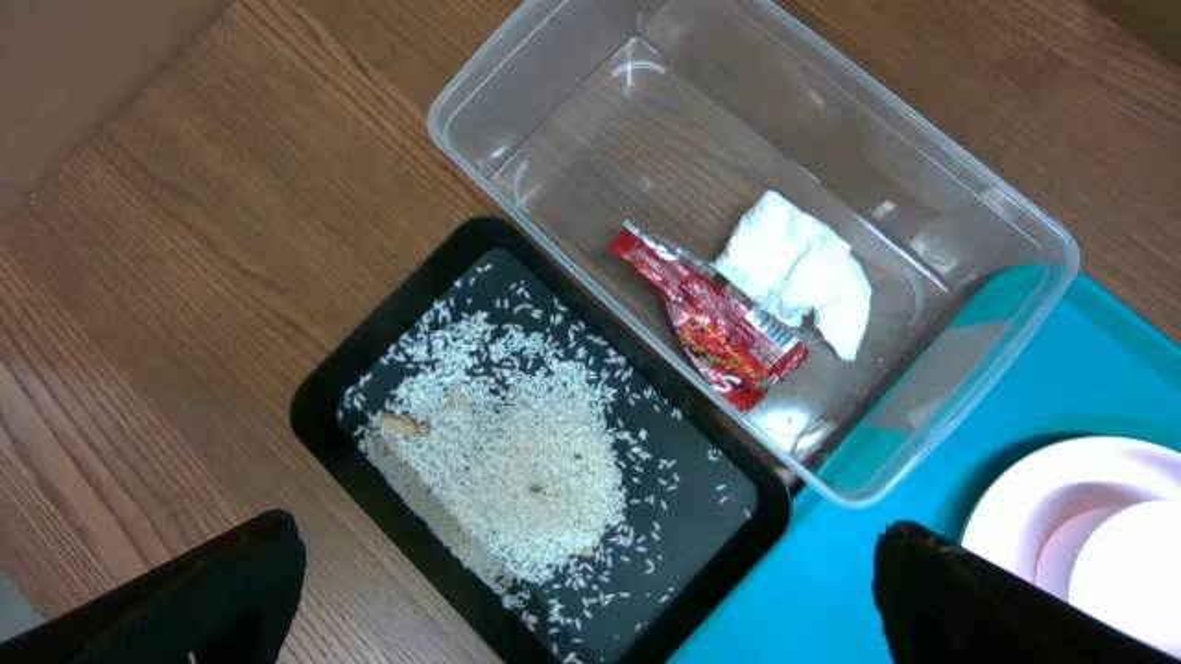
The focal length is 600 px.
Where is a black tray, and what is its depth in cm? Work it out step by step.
Position in the image: (462, 259)
Opposite edges: (382, 304), (696, 624)
Size in the image = sqrt((696 - 382)^2 + (624 - 304)^2) = 448 px
Actual size: about 28.5 cm
Depth = focal length * actual size / size in the image = 600 * 28.5 / 448 = 38.2 cm
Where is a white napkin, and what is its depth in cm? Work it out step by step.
Position in the image: (785, 260)
Opposite edges: (737, 228), (868, 314)
Size in the image = sqrt((868 - 737)^2 + (314 - 228)^2) = 157 px
Actual size: about 9.8 cm
Depth = focal length * actual size / size in the image = 600 * 9.8 / 157 = 37.5 cm
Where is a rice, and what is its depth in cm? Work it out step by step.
Position in the image: (506, 478)
Opposite edges: (399, 339), (599, 539)
Size in the image = sqrt((599 - 399)^2 + (539 - 339)^2) = 283 px
Actual size: about 19.0 cm
Depth = focal length * actual size / size in the image = 600 * 19.0 / 283 = 40.3 cm
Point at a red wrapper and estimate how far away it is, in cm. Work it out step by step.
Position in the image: (744, 349)
Opposite edges: (617, 238), (778, 381)
Size in the image = sqrt((778 - 617)^2 + (381 - 238)^2) = 215 px
Actual size: about 13.2 cm
Depth = focal length * actual size / size in the image = 600 * 13.2 / 215 = 36.8 cm
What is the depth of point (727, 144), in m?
0.42
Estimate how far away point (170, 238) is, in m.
0.44
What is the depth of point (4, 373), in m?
0.43
